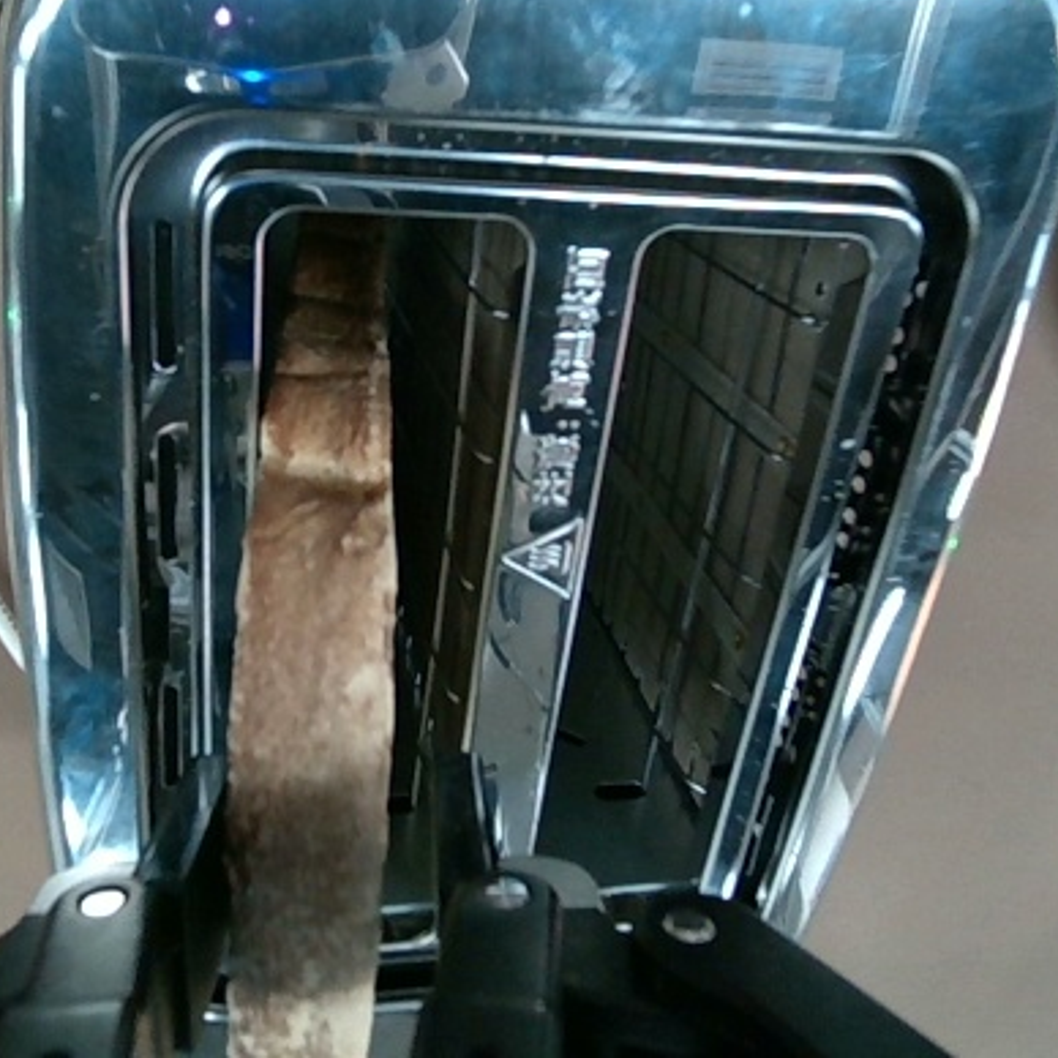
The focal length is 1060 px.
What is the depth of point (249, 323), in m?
0.14
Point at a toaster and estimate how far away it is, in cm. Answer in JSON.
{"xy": [683, 64], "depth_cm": 13.4}
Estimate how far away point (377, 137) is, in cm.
13.2
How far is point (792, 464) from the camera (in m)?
0.17
